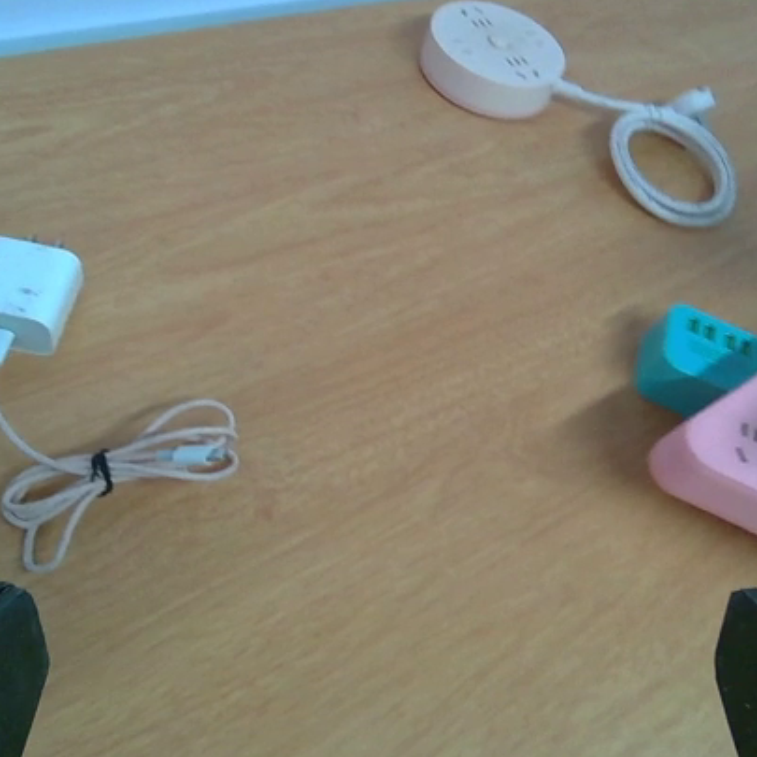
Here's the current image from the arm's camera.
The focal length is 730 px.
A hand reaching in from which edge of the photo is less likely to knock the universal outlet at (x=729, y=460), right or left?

Left

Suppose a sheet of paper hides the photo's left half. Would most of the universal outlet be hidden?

No

